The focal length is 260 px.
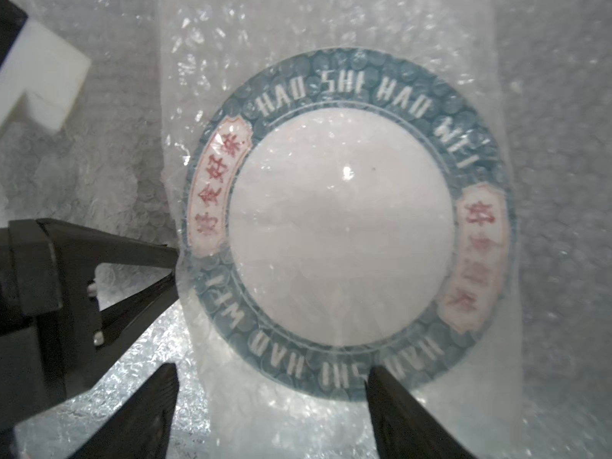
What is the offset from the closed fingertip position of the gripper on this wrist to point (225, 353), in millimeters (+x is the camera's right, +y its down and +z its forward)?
(-43, 25, 68)

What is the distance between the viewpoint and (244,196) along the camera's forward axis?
156 mm

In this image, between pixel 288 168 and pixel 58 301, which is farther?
pixel 288 168

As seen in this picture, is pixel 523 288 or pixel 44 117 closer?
pixel 44 117

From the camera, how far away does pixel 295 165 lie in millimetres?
154

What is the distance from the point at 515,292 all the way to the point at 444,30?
0.15 m

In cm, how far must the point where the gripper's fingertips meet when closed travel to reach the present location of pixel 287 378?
7.8

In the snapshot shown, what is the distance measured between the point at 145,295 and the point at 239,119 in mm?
111

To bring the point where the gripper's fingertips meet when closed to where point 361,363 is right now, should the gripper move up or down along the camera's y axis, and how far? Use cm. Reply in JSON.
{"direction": "down", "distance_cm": 2.7}

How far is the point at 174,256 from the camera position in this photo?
14.6cm

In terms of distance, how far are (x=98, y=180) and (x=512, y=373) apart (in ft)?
0.96

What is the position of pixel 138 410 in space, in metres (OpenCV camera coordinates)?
(-0.046, 0.046, 0.065)

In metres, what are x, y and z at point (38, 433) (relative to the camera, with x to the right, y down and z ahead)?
(-0.194, 0.138, 0.165)

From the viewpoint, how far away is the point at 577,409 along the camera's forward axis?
16.8 centimetres

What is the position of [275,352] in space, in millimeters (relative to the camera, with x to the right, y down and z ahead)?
(-20, 73, 163)

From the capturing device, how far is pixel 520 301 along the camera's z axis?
16.8 centimetres

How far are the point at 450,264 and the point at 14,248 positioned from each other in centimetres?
19.8

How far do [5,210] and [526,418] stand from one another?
1.216 feet

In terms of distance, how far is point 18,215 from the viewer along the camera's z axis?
0.544 feet

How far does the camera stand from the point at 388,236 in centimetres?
15.9

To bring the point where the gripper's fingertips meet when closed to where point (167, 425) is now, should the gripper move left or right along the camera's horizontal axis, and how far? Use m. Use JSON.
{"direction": "left", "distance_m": 0.037}

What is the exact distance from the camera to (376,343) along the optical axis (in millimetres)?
164

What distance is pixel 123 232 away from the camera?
0.544ft

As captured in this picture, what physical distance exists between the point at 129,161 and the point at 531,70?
10.21 inches
